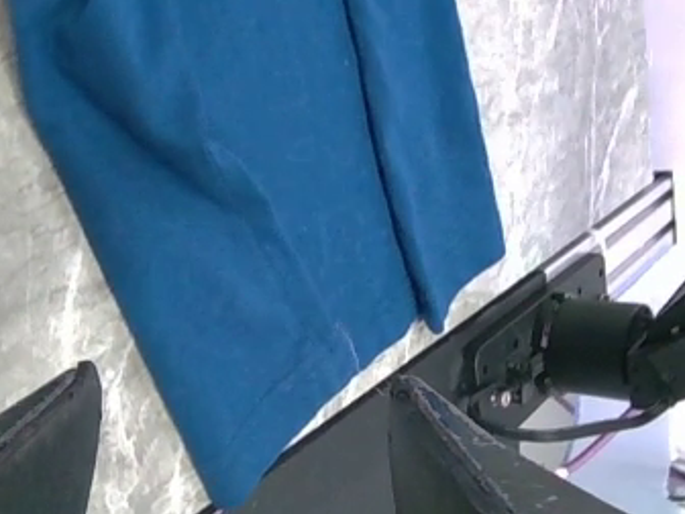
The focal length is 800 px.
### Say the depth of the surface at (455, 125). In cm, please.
About 44.5 centimetres.

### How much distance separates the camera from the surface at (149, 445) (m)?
It's about 0.294 metres away.

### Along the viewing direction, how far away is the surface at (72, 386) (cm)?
Its depth is about 12.8 centimetres.

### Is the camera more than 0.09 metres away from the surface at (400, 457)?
Yep.

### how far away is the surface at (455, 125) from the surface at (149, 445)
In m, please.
~0.247 metres

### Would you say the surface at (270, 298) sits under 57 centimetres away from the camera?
Yep.

